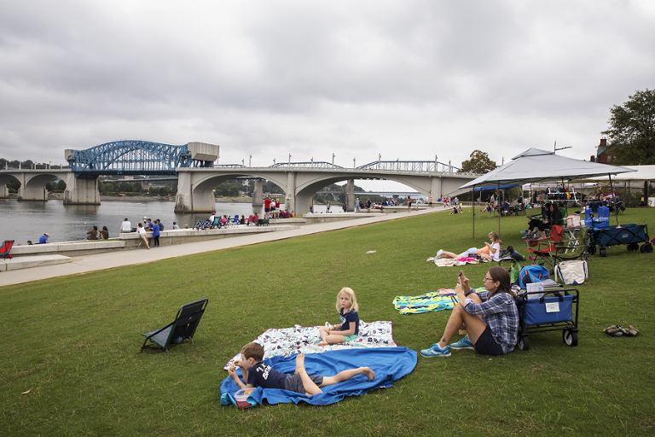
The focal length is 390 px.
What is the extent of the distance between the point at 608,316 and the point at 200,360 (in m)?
5.77

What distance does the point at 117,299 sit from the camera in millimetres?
9344

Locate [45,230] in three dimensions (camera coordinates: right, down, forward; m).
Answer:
(-31.19, 1.37, 43.38)

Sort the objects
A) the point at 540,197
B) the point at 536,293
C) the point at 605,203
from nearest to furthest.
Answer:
the point at 536,293 → the point at 605,203 → the point at 540,197

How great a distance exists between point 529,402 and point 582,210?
2194 centimetres

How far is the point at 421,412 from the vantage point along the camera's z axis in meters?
3.57

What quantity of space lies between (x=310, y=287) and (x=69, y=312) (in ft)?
16.9

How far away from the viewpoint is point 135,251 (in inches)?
778

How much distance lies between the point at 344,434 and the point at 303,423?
0.41 m

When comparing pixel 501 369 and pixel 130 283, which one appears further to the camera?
pixel 130 283

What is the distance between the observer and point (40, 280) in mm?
12945

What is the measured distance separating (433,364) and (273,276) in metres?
6.68

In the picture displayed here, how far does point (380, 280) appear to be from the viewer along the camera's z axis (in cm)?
939

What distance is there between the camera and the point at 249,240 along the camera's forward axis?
22234mm

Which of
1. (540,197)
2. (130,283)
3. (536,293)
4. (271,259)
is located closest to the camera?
(536,293)

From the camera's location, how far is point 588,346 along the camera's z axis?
471 cm

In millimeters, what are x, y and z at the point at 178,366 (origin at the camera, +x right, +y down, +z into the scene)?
(-1916, 1905, 5047)

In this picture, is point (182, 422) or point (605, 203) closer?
point (182, 422)

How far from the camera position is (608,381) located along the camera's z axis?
3883 millimetres

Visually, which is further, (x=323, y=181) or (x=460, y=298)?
(x=323, y=181)

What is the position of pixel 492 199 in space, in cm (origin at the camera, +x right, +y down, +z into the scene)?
(1295, -151, 3077)

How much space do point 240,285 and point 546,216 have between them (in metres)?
10.8

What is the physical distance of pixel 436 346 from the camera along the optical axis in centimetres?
487
